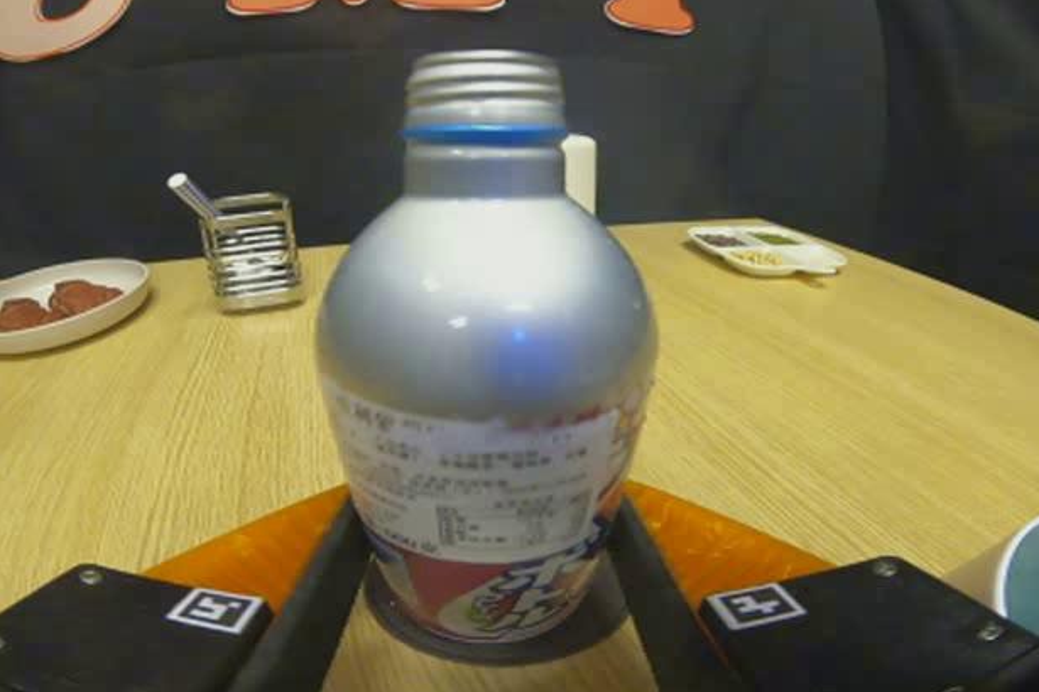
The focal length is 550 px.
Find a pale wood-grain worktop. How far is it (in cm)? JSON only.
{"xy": [53, 432], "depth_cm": 22.1}
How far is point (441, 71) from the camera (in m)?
0.088
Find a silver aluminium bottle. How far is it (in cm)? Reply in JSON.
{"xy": [482, 346], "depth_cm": 8.1}
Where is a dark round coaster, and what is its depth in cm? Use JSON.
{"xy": [482, 655], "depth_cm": 12.3}
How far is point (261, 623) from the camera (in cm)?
7.1
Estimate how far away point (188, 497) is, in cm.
18.8
